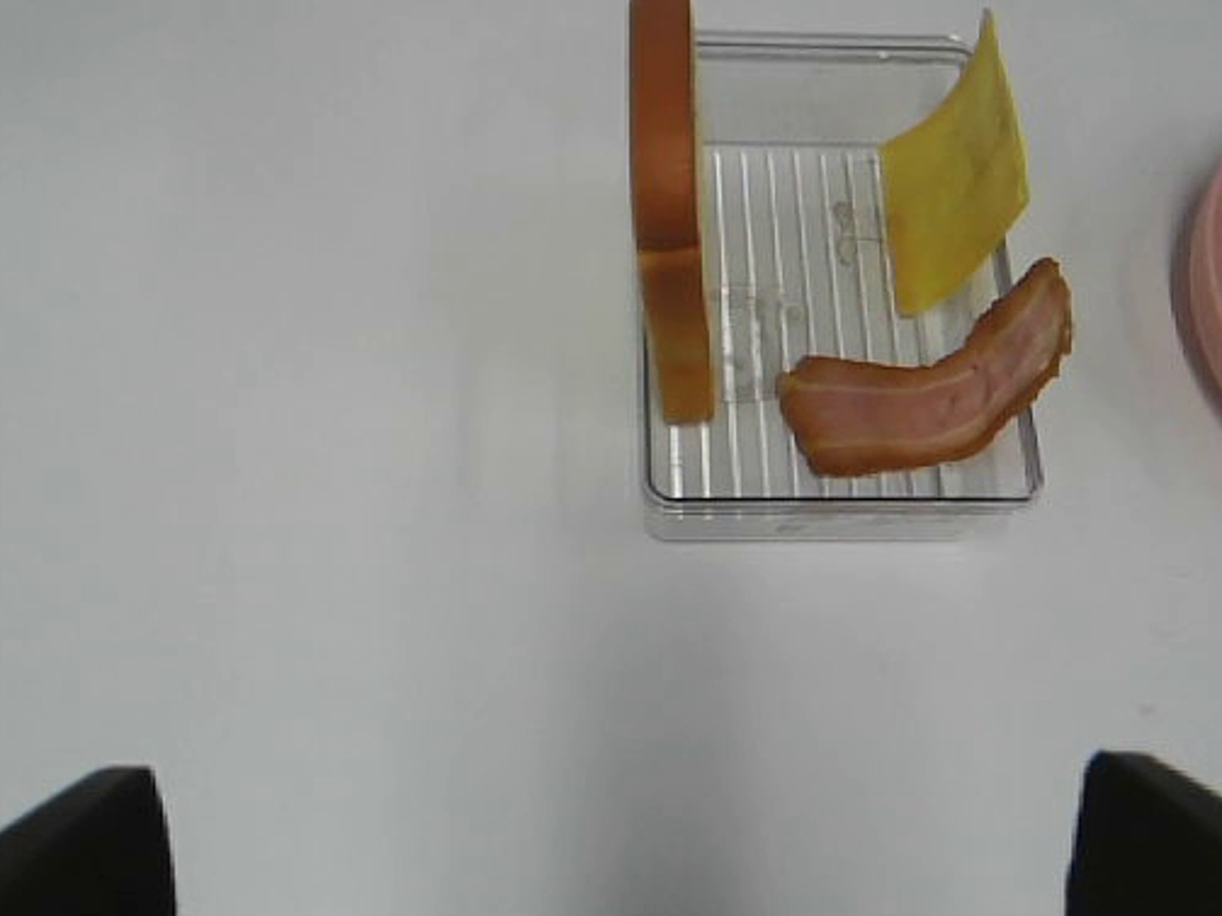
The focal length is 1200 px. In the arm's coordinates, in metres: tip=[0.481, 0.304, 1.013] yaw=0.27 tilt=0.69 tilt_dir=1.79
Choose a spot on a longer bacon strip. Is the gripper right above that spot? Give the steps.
Longer bacon strip: at (858, 414)
Spot straight below the gripper: (557, 904)
Offset right in the picture ≈ 0.109 m
Offset up in the picture ≈ 0.177 m
Picture right, in the arm's axes = (cos(yaw), sin(yaw)) = (cos(0.27), sin(0.27)) = (0.964, 0.267)
Picture up, in the arm's axes = (-sin(yaw), cos(yaw)) = (-0.267, 0.964)
Move = offset right × picture right + offset up × picture up = 0.109 × (0.964, 0.267) + 0.177 × (-0.267, 0.964) = (0.058, 0.200) m
Target = tip + move = (0.481, 0.304) + (0.058, 0.200) = (0.539, 0.504) m
Length of the move = √(0.058² + 0.200²) = 0.208 m
Lined up (within 0.02 m)? 0.208 ≥ 0.02, so no
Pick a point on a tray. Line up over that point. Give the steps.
Tray: at (800, 110)
Spot straight below the gripper: (557, 904)
Offset right in the picture ≈ 0.090 m
Offset up in the picture ≈ 0.306 m
Picture right, in the arm's axes = (cos(yaw), sin(yaw)) = (cos(0.27), sin(0.27)) = (0.964, 0.267)
Picture up, in the arm's axes = (-sin(yaw), cos(yaw)) = (-0.267, 0.964)
Move = offset right × picture right + offset up × picture up = 0.090 × (0.964, 0.267) + 0.306 × (-0.267, 0.964) = (0.005, 0.319) m
Target = tip + move = (0.481, 0.304) + (0.005, 0.319) = (0.486, 0.623) m
Length of the move = √(0.005² + 0.319²) = 0.319 m
Already lined up (within 0.02 m)? 0.319 ≥ 0.02, so no
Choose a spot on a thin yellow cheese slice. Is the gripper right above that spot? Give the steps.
Thin yellow cheese slice: at (955, 181)
Spot straight below the gripper: (557, 904)
Offset right in the picture ≈ 0.143 m
Offset up in the picture ≈ 0.263 m
Picture right, in the arm's axes = (cos(yaw), sin(yaw)) = (cos(0.27), sin(0.27)) = (0.964, 0.267)
Picture up, in the arm's axes = (-sin(yaw), cos(yaw)) = (-0.267, 0.964)
Move = offset right × picture right + offset up × picture up = 0.143 × (0.964, 0.267) + 0.263 × (-0.267, 0.964) = (0.068, 0.292) m
Target = tip + move = (0.481, 0.304) + (0.068, 0.292) = (0.549, 0.596) m
Length of the move = √(0.068² + 0.292²) = 0.300 m
Lined up (within 0.02 m)? 0.300 ≥ 0.02, so no
